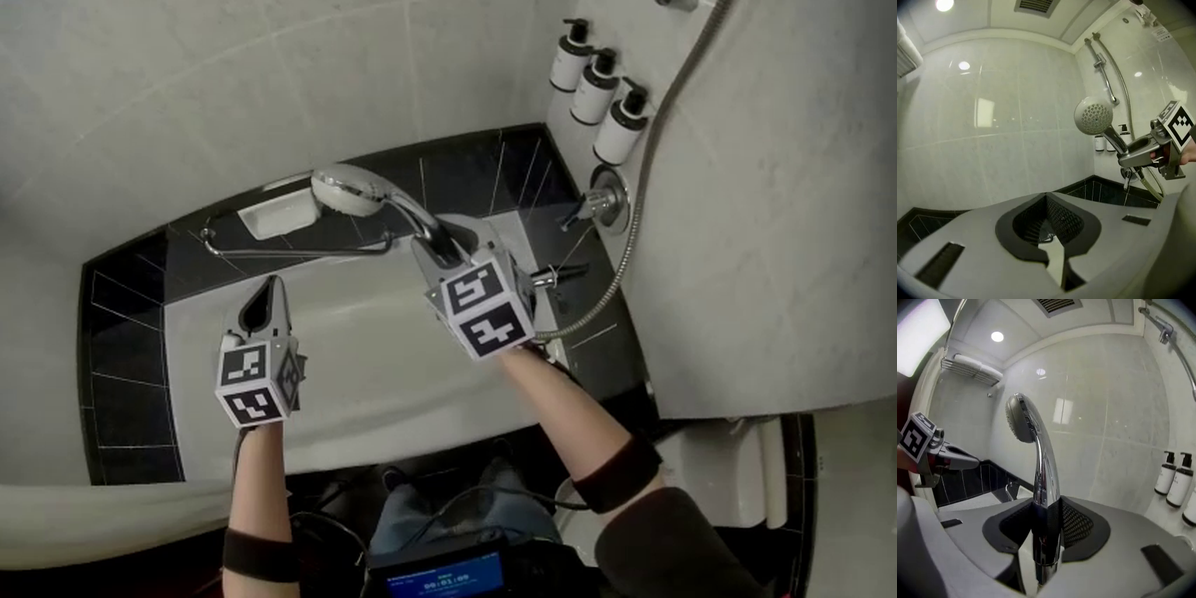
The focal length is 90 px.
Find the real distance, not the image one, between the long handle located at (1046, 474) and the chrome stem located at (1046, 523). 5.6 cm.
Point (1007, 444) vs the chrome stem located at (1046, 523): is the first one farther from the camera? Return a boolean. True
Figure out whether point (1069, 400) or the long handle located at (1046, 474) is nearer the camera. The long handle located at (1046, 474).
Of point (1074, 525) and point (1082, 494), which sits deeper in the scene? Point (1082, 494).
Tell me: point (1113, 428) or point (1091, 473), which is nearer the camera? Point (1113, 428).
